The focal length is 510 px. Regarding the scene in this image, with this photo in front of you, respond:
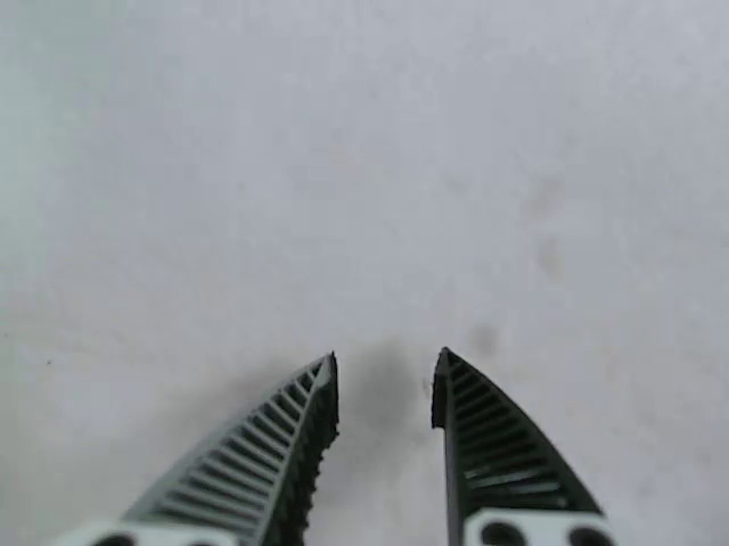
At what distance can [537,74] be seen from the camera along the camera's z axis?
137 mm

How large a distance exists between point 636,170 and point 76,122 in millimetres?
149

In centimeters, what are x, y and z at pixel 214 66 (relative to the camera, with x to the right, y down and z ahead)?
(-4.0, -5.5, 13.8)

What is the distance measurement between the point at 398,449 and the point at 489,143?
8.5cm

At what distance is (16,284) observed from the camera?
0.138m

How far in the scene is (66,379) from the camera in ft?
0.453

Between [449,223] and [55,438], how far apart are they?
0.394 feet

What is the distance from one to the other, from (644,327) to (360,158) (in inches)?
3.43

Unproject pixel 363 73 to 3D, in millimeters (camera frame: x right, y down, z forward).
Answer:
(0, -53, 137)

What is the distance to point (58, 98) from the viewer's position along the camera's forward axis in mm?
138

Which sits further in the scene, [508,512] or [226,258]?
[226,258]

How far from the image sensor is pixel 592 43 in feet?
0.447

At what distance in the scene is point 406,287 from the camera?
0.137 m

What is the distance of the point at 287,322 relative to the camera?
13.7 cm

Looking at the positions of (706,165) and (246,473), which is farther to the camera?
(706,165)

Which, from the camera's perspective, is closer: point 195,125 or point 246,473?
point 246,473

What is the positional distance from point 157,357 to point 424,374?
0.071 metres

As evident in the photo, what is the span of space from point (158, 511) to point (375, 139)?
0.099 metres

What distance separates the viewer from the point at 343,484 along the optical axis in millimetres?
137

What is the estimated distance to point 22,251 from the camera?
138mm

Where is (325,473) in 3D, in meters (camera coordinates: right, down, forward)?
(-0.010, 0.053, 0.137)
